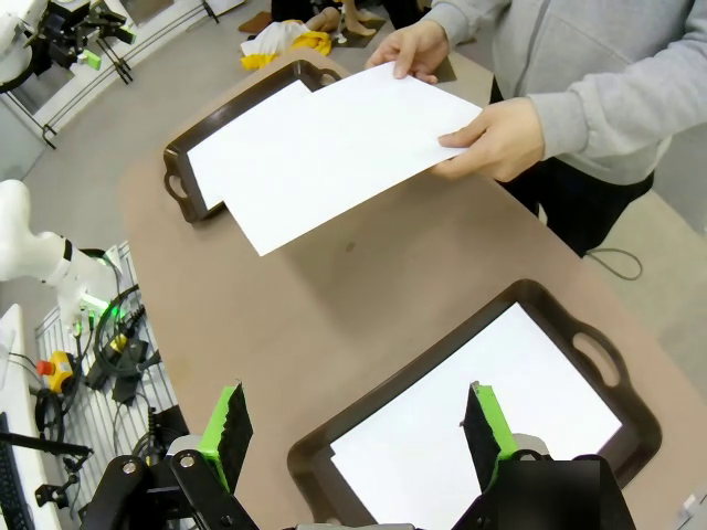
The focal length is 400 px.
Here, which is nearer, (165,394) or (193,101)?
(165,394)

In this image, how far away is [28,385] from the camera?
0.79 metres

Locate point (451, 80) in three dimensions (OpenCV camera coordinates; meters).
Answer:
(0.517, -1.081, 1.965)

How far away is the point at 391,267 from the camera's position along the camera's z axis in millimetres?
561

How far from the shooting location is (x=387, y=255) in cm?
57.2

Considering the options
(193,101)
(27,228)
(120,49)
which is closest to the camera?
(27,228)

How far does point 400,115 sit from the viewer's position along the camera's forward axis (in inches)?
17.45

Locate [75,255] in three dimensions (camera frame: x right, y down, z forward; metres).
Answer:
(-0.649, -0.049, 0.756)

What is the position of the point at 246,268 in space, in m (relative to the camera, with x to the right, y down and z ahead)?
(-0.178, -0.013, 0.626)

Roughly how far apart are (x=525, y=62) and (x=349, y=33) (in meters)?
2.24

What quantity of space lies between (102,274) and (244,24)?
2990 mm

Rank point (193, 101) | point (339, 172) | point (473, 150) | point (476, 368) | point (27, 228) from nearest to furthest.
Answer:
1. point (473, 150)
2. point (339, 172)
3. point (476, 368)
4. point (27, 228)
5. point (193, 101)

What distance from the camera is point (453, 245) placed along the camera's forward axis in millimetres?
551

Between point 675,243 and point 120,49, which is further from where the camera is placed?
point 120,49

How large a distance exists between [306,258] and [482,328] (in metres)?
0.28

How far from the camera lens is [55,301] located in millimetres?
2043

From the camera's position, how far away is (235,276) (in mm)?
627

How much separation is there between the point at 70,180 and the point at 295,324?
319.0 cm

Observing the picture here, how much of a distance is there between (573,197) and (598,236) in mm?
170

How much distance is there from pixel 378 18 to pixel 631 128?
100.73 inches

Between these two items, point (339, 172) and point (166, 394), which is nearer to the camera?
point (339, 172)

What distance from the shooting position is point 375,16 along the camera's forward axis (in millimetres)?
2343

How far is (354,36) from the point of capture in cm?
230.0
